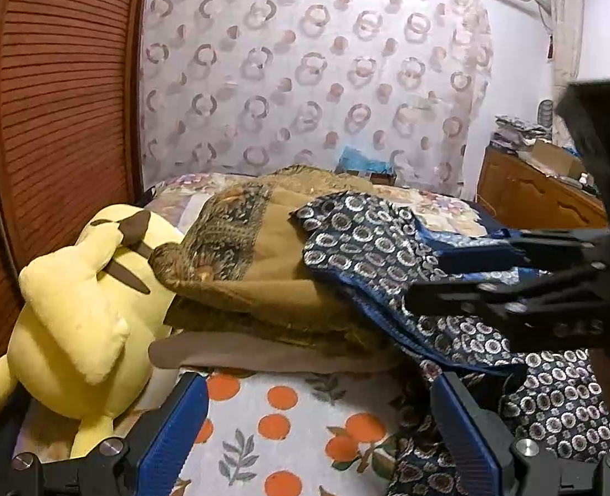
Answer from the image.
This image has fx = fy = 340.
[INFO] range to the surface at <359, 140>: 2.0 metres.
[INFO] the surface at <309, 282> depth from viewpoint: 0.2 metres.
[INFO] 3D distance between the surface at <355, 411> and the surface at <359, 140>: 2.0 metres.
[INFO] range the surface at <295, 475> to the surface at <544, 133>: 2.3 metres.
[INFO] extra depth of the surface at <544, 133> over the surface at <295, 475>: 1.5 metres.
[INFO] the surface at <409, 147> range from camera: 2.0 metres.
